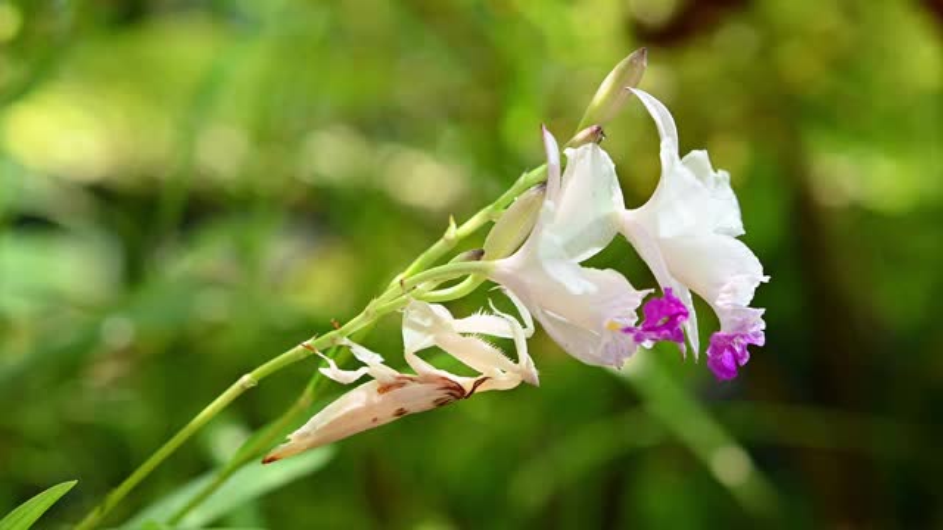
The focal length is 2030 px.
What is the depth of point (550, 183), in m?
0.396
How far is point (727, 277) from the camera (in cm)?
40.9
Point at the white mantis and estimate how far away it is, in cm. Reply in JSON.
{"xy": [425, 380], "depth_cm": 41.8}
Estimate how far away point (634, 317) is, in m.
0.404
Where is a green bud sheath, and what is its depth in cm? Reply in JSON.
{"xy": [615, 90], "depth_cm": 42.2}
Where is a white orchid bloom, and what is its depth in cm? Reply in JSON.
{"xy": [699, 246], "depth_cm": 40.8}
